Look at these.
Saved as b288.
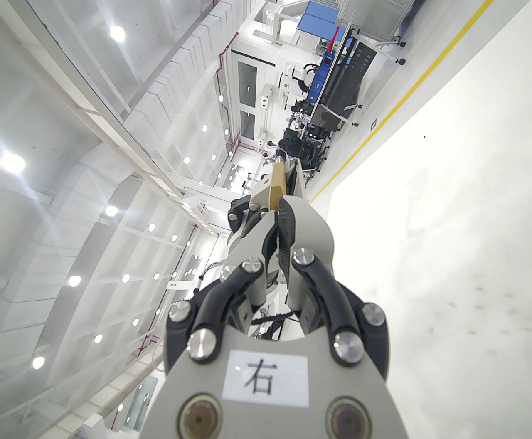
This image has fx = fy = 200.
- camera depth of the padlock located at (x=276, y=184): 0.18 metres
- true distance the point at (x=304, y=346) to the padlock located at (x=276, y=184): 0.13 metres
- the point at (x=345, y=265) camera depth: 0.49 metres
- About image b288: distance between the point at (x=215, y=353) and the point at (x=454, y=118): 0.43 metres
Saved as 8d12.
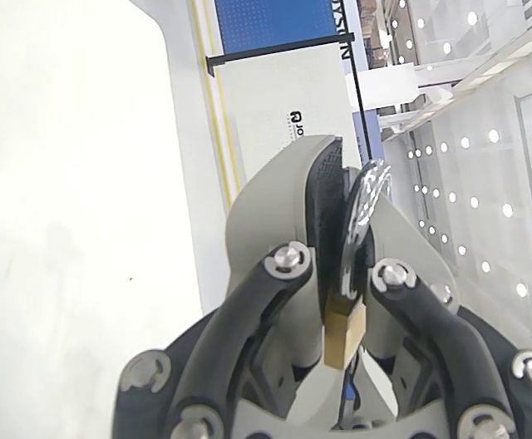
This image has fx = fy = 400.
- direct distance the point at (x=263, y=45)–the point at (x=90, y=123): 2.98 metres
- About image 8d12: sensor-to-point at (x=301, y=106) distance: 3.13 metres
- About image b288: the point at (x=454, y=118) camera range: 0.29 metres
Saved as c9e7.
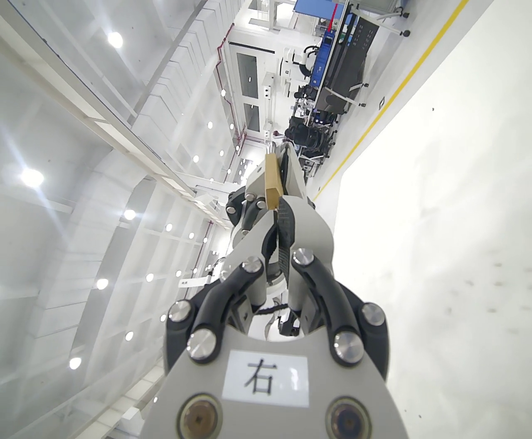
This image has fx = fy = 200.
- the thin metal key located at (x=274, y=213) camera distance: 0.15 metres
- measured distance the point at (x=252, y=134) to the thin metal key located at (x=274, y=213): 8.35 metres
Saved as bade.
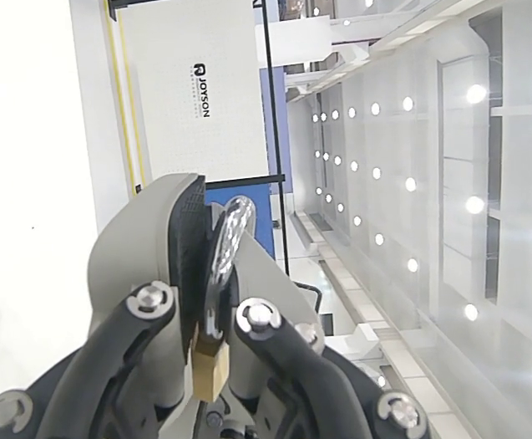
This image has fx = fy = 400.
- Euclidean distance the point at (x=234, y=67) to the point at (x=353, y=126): 7.83 metres
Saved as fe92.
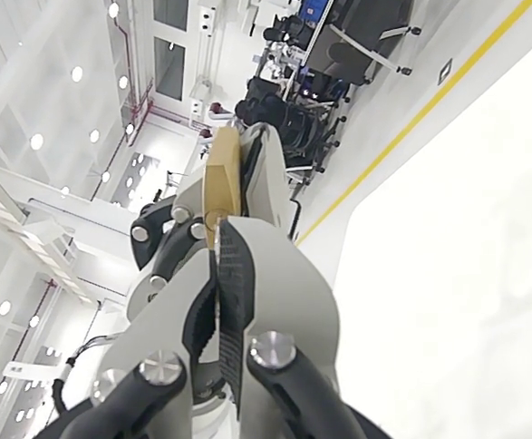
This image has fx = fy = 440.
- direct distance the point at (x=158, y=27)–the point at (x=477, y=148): 7.63 metres
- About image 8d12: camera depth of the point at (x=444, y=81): 8.22 metres
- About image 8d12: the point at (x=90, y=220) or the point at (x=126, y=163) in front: the point at (x=90, y=220)
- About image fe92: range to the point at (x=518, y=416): 0.30 metres
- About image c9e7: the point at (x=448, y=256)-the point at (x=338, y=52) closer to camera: the point at (x=448, y=256)
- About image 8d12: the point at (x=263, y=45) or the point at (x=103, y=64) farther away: the point at (x=263, y=45)
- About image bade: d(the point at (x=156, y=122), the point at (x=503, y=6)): 6.02 metres
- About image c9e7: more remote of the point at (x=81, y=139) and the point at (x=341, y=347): the point at (x=81, y=139)
